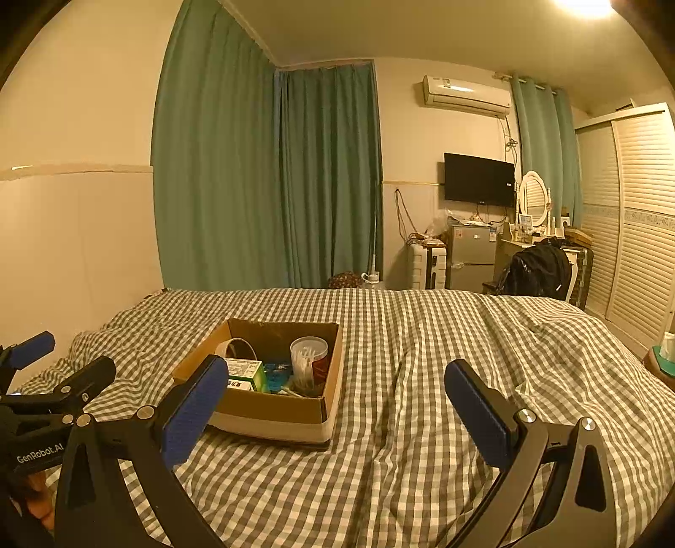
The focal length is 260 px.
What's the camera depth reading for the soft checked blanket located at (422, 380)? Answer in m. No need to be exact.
About 0.4 m
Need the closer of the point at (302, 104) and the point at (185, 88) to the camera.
The point at (185, 88)
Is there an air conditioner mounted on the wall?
Yes, there is.
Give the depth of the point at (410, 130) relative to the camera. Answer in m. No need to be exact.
About 2.0 m
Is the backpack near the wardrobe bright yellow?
No, the backpack near the wardrobe is black.
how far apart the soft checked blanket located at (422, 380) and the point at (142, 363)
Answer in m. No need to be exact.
About 0.6 m
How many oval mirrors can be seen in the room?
There is one oval mirror.
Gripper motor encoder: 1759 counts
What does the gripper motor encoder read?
1759 counts
